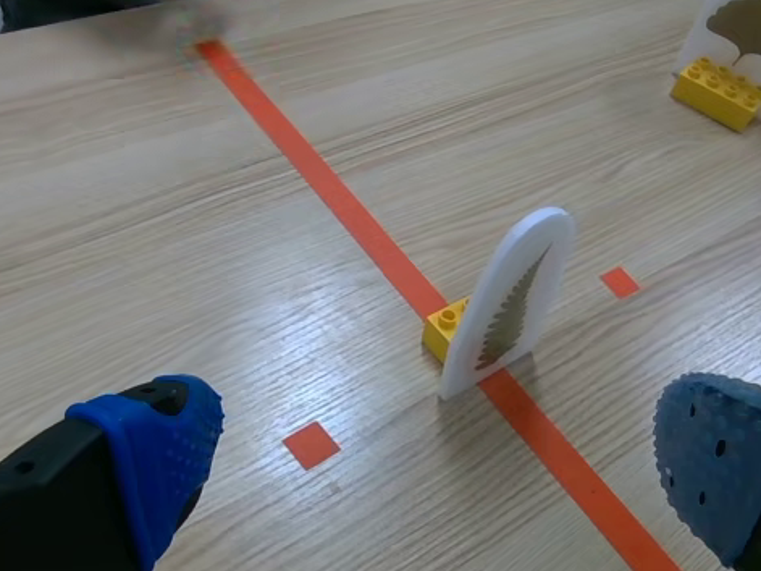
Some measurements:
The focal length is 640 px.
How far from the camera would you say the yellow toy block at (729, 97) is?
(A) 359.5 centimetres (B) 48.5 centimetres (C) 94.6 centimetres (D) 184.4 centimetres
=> B
